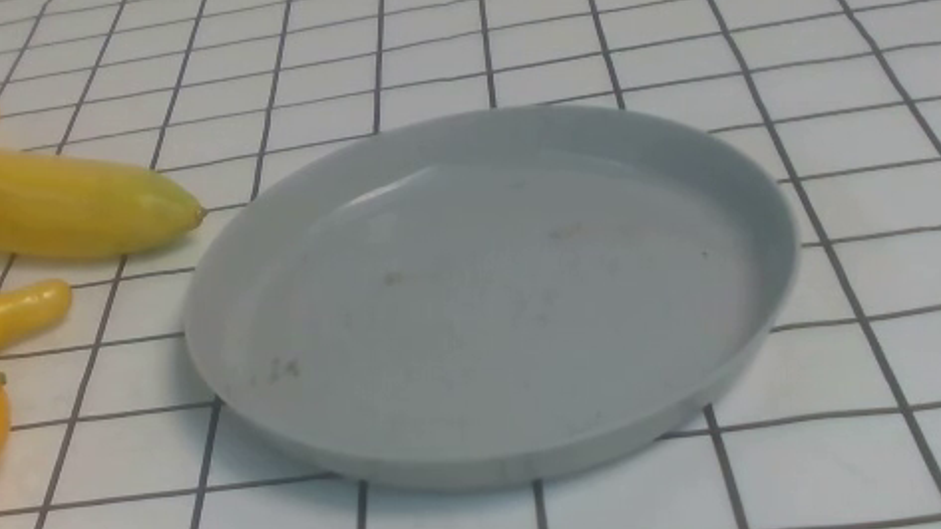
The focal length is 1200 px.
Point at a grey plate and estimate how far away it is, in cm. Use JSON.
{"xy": [488, 295], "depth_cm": 39.1}
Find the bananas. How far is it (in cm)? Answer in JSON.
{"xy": [24, 193], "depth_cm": 44.7}
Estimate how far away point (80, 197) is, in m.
0.439
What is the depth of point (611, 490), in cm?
32.0
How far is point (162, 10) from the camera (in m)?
0.643
